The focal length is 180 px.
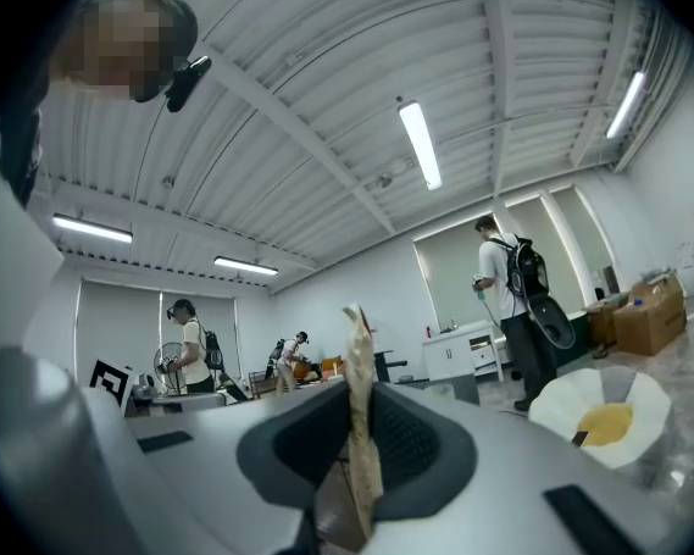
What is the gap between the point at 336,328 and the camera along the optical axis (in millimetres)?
3870

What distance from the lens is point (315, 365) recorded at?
12.674ft

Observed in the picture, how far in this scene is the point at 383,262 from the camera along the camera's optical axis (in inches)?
142.48

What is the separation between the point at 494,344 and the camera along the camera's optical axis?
1890 millimetres

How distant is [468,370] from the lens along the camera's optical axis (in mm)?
2016

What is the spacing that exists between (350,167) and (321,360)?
3.737 m

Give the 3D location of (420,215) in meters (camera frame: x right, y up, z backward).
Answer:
(1.326, 1.162, -3.151)

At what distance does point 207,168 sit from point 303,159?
1.073 m

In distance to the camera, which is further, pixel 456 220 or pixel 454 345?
pixel 456 220

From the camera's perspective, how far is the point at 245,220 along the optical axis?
257.5cm

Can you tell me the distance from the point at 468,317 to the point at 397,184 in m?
2.432

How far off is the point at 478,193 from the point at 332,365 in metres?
4.303

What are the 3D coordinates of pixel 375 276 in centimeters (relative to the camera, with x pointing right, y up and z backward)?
(56.0, 2.7, -365.1)

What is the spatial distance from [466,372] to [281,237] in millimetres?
3643

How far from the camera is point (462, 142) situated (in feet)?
5.970

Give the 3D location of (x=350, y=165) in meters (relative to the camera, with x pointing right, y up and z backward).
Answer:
(0.026, 1.371, -2.076)

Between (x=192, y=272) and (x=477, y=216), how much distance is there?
6014 mm

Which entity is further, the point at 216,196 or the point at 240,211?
the point at 240,211

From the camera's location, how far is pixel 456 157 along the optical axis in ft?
6.803

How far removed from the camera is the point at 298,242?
3.449 m

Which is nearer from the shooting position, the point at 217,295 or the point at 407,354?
the point at 407,354

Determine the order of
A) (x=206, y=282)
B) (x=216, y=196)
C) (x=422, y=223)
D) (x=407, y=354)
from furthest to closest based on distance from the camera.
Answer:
(x=206, y=282) → (x=422, y=223) → (x=407, y=354) → (x=216, y=196)

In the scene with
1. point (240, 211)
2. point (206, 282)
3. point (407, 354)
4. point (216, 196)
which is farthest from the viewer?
point (206, 282)
